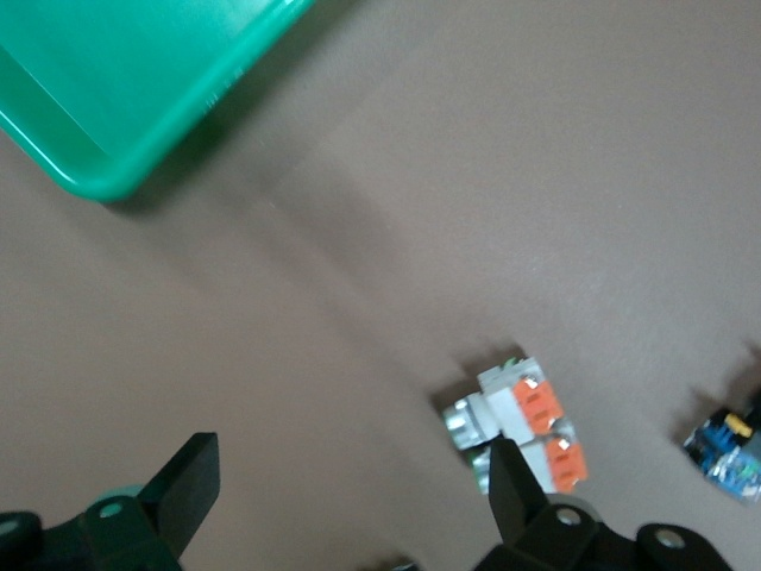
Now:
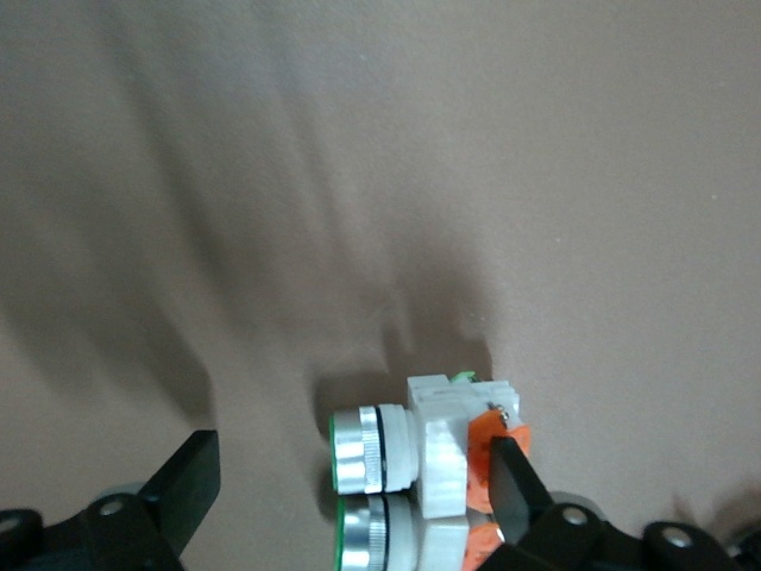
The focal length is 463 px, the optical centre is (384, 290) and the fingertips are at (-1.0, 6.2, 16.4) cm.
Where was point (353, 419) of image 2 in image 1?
[452, 409]
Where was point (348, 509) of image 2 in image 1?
[476, 456]
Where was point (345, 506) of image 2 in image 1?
[469, 455]
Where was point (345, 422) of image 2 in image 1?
[449, 412]
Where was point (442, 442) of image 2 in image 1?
[502, 404]
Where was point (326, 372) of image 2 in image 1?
[432, 389]
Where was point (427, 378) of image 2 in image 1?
[488, 372]
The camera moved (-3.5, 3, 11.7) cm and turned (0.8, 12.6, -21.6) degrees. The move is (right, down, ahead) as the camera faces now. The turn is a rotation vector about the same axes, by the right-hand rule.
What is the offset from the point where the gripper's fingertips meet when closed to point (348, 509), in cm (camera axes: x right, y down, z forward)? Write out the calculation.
Match in image 1: (476, 456)
Lens distortion: small
Without the rotation = (476, 456) rotated by (-0.8, -12.6, 21.6) degrees = (307, 466)
Parallax in y = 466 - 509 = -43 px
Pixels from centre = 466 - 290 = 176 px
Depth = (focal length * move down - pixels from centre * move ahead) / parallax = (463 * 3 - 176 * 11.7) / (-43) = (1389 - 2059.2) / (-43) = -670.2 / (-43) = 15.6 cm
Right of the camera = (x - centre x) * depth / focal length = (348 - 384) * 15.6 / 463 = -1.2 cm
Down from the camera = (y - centre y) * depth / focal length = (509 - 290) * 15.6 / 463 = 7.4 cm
Offset = (right, down, depth) - fingertips = (-1.2, 7.4, 15.6) - (-1.0, 6.2, 16.4) = (-0.2, 1.2, -0.8) cm
Between the fingers? maybe
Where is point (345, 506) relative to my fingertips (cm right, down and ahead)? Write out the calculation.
Match in image 1: (469, 455)
Lens distortion: small
Without the rotation = (469, 455) rotated by (-0.8, -12.6, 21.6) degrees = (301, 463)
Parallax in x = 301 - 345 = -44 px
Pixels from centre = 301 - 384 = -83 px
Depth = (focal length * move right - pixels from centre * move ahead) / parallax = (463 * (-3.5) - (-83) * 11.7) / (-44) = (-1620.5 - (-971.1)) / (-44) = -649.4 / (-44) = 14.8 cm
Right of the camera = (x - centre x) * depth / focal length = (345 - 384) * 14.8 / 463 = -1.2 cm
Down from the camera = (y - centre y) * depth / focal length = (506 - 290) * 14.8 / 463 = 6.9 cm
Offset = (right, down, depth) - fingertips = (-1.2, 6.9, 14.8) - (-1.0, 6.2, 16.4) = (-0.2, 0.7, -1.6) cm
Between the fingers? yes
